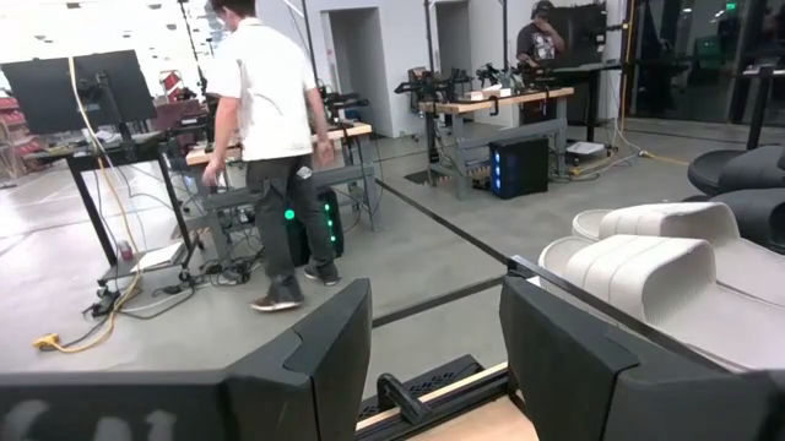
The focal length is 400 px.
After a 3 inches push forward along its pointing axis, is the end effector still shy of the light grey slide at pixel (751, 267)?
[A] No
[B] Yes
=> B
Estimate how far the light grey slide at pixel (751, 267) sits to the left or right of the gripper tips.
[A] 11 inches to the left
[B] 11 inches to the right
=> B
